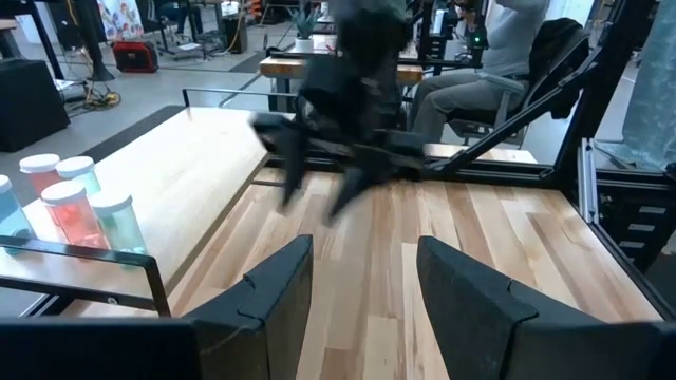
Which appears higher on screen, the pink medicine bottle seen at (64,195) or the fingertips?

the pink medicine bottle seen at (64,195)

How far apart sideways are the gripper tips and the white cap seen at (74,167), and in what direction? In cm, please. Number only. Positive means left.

+23.0

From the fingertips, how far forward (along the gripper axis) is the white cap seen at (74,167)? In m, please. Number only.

0.172

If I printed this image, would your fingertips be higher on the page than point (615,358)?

yes

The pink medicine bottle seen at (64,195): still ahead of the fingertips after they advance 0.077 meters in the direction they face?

yes

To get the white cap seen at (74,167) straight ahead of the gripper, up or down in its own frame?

down

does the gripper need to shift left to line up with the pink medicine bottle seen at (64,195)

yes

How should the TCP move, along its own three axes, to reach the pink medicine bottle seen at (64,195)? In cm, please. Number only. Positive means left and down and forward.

[+21.1, +3.1, +13.3]

